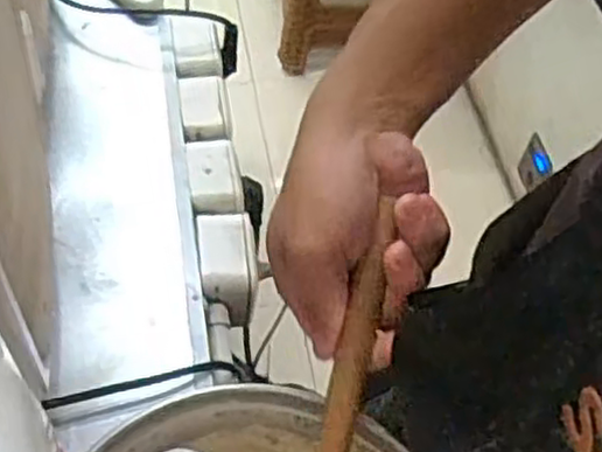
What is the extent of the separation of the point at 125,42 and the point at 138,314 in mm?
295

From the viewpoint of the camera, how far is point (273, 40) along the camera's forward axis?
206.0cm

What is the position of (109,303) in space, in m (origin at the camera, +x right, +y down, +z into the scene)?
(-0.153, 0.061, 0.648)

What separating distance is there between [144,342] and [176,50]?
0.32 meters

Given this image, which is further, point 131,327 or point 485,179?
point 485,179

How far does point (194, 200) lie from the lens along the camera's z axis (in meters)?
0.72

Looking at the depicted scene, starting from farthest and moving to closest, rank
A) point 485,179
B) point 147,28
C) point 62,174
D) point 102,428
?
point 485,179, point 147,28, point 62,174, point 102,428

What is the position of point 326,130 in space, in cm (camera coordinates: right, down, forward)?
(1.2, -5.0, 44.0)

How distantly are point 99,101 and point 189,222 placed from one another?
162mm

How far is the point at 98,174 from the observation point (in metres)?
0.72

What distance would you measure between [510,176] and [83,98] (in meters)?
1.20

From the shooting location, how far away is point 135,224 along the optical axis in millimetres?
697

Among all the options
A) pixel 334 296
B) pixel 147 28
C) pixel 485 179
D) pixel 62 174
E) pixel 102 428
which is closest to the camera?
pixel 334 296

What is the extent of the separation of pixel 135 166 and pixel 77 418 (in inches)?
9.49

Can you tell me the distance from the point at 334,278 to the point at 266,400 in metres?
0.10

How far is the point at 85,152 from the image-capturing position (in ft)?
2.44

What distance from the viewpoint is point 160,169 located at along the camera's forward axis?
730 millimetres

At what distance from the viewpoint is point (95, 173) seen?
2.382 feet

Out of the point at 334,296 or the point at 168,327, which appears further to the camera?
the point at 168,327

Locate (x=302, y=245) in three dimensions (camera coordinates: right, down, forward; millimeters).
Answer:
(0, 10, 419)

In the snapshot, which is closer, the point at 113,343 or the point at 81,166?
the point at 113,343

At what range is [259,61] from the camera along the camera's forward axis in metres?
2.05

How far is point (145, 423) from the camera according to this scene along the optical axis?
1.506 feet
